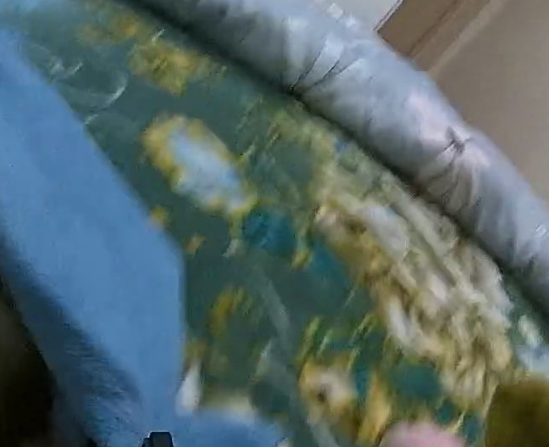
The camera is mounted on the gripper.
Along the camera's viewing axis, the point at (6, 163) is 12.9 cm out.
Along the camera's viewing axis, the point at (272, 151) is 37.7 cm out.
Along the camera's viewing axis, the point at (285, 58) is 49.3 cm out.
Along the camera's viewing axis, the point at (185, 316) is 19.6 cm out.
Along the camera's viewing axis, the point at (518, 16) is 294.4 cm out.
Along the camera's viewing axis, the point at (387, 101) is 54.9 cm out.
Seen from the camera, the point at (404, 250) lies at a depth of 42.1 cm.
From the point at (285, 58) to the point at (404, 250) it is 21.4 cm.
